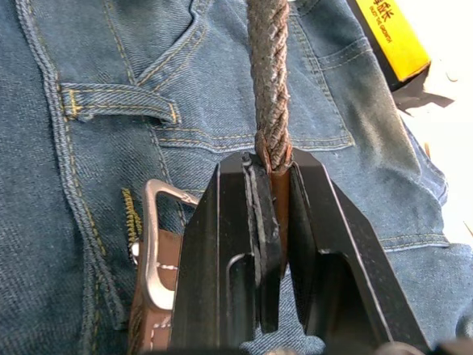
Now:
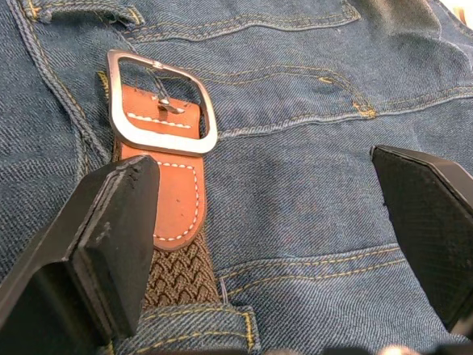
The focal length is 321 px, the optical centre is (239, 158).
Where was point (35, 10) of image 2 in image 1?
[76, 109]
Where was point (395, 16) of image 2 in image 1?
[385, 152]
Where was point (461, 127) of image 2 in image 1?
[433, 276]
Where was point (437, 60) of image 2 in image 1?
[416, 202]
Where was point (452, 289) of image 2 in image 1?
on the gripper
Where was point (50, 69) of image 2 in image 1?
[75, 182]
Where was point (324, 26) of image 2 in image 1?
[326, 149]
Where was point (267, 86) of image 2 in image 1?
hidden
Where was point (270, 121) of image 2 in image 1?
hidden
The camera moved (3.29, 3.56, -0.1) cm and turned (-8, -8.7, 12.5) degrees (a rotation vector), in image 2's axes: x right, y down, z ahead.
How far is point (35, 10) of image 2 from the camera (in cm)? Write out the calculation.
Match in image 1: (76, 109)
Lens distortion: small
Without the rotation = (76, 109) rotated by (8, 8.7, -12.5) degrees = (119, 97)
Shift in y = 97 - 10 = 87 px
Pixels from centre = 97 - 158 = -61 px
Depth = (focal length * move down - pixels from centre * move ahead) / shift = (321 * 3.56 - (-61) * (-0.1)) / 87 = (1142.76 - 6.1) / 87 = 1136.66 / 87 = 13.1 cm
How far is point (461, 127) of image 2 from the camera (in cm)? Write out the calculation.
Match in image 1: (433, 276)
Lens distortion: small
Without the rotation = (433, 276) rotated by (8, 8.7, -12.5) degrees = (517, 185)
Shift in y = 185 - 127 = 58 px
Pixels from centre = 185 - 158 = 27 px
Depth = (focal length * move down - pixels from centre * move ahead) / shift = (321 * 3.56 - 27 * (-0.1)) / 58 = (1142.76 - (-2.7)) / 58 = 1145.46 / 58 = 19.7 cm
